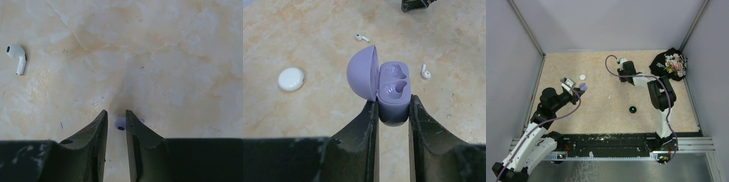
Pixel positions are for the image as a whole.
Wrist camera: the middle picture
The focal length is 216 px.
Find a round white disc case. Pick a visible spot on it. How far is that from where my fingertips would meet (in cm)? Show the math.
Where the fingertips would meet: pixel (396, 101), depth ≈ 14.9 cm
Round white disc case: pixel (291, 79), depth ≈ 41.1 cm
Forward = object depth - fingertip depth = 41.1 - 14.9 = 26.2 cm
Right of the fingertips ≈ -19.9 cm
Down from the fingertips ≈ -0.8 cm
Distance = sqrt(forward^2 + right^2 + down^2) = sqrt(26.2^2 + (-19.9)^2 + (-0.8)^2) = 32.9 cm
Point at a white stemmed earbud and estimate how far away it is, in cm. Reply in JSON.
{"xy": [425, 70], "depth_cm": 42.7}
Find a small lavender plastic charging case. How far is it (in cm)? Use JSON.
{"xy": [393, 85], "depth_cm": 13.6}
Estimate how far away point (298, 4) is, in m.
0.537
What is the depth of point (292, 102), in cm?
40.7
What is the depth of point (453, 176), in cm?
4.8
